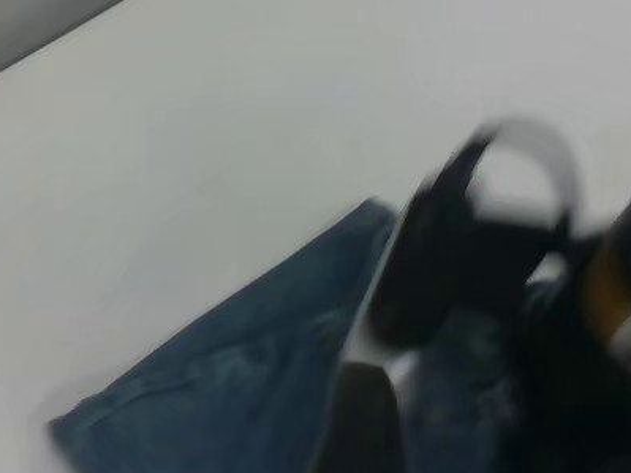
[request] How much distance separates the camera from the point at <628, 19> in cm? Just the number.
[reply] 64.2
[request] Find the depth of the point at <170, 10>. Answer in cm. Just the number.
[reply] 60.4
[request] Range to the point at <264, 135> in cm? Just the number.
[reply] 56.3
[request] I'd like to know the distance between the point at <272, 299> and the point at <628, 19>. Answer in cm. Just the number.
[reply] 31.6
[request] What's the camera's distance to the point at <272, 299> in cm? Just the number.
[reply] 50.6
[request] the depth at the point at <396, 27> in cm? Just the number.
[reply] 61.8
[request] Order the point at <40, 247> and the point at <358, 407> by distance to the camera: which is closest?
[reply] point at <358, 407>
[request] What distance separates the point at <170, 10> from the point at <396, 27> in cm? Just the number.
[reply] 14.4
